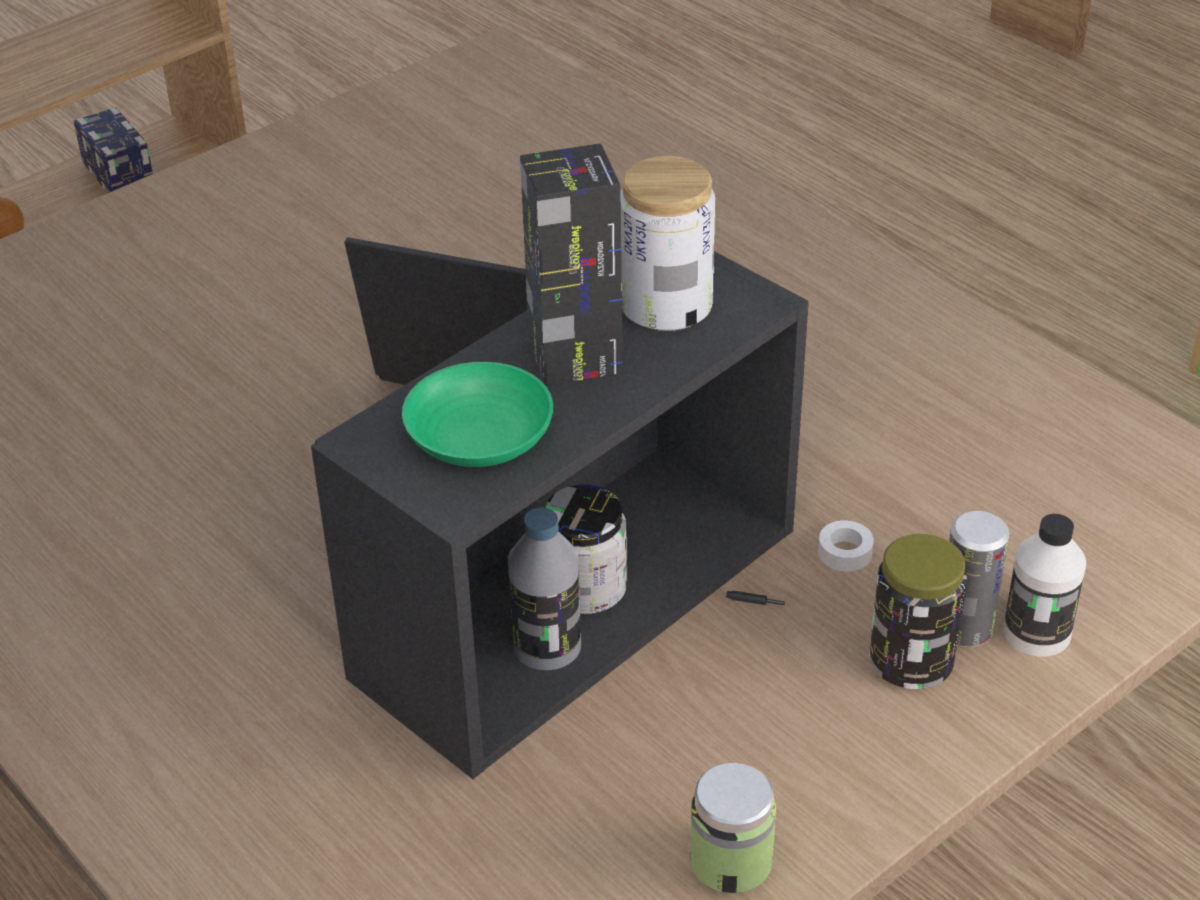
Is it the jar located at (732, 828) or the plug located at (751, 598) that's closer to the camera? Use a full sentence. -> Of the jar located at (732, 828) and the plug located at (751, 598), the one in front from the camera's view is the jar.
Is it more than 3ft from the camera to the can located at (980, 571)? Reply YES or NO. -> YES
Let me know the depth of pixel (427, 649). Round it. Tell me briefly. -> Pixel (427, 649) is at a depth of 5ft.
